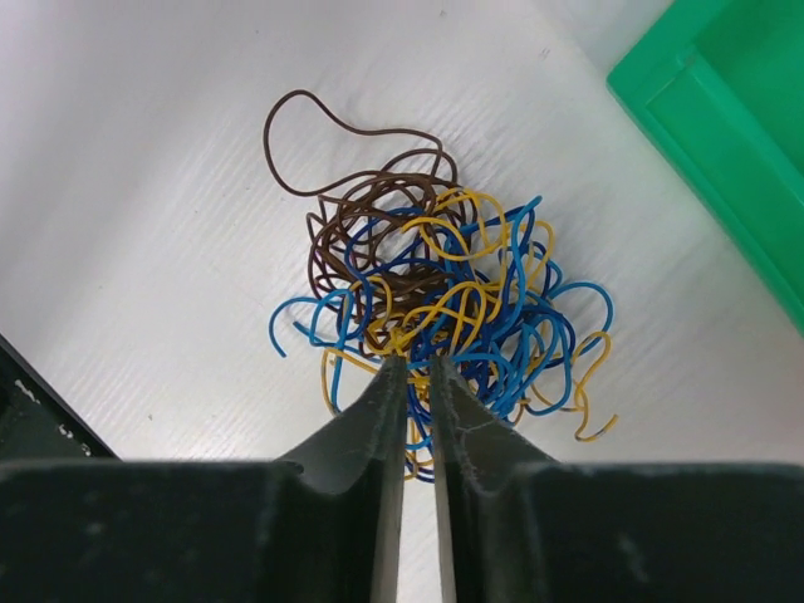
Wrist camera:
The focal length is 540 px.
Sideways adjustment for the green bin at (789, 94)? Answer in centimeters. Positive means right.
13.0
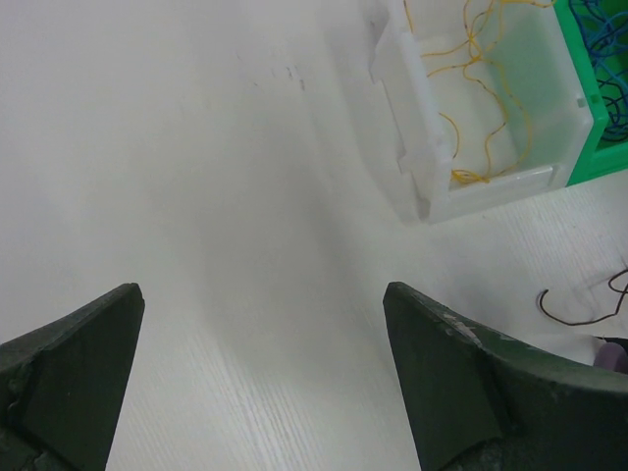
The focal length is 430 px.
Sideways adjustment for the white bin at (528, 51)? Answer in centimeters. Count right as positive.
21.2
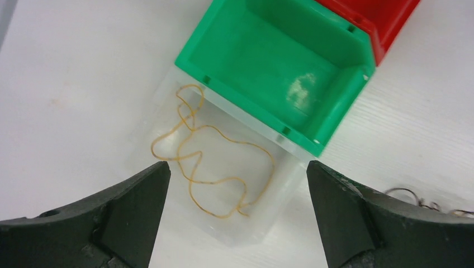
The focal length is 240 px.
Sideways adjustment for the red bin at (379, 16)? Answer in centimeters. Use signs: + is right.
16.5
